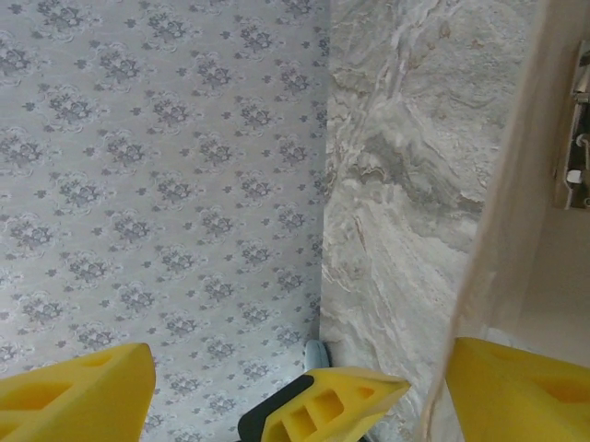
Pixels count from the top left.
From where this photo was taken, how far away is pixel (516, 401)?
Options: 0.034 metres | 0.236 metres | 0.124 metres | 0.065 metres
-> 0.065 metres
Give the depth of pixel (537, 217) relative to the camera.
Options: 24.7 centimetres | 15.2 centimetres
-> 24.7 centimetres
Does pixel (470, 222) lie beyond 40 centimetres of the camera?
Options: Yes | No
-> No
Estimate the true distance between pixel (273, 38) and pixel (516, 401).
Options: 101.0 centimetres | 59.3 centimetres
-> 59.3 centimetres
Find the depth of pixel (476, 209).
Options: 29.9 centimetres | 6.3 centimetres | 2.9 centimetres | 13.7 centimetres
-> 29.9 centimetres
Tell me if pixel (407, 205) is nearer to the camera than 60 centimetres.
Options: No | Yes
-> Yes
